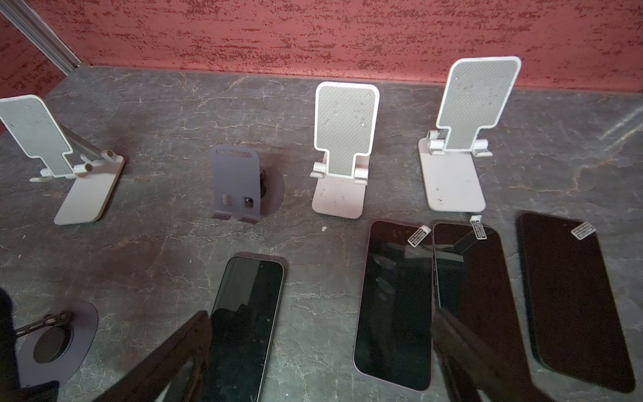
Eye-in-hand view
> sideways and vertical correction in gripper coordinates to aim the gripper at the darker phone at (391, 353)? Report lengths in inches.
right 2.7in, down 5.1in
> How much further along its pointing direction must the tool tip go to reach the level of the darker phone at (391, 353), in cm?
6.7cm
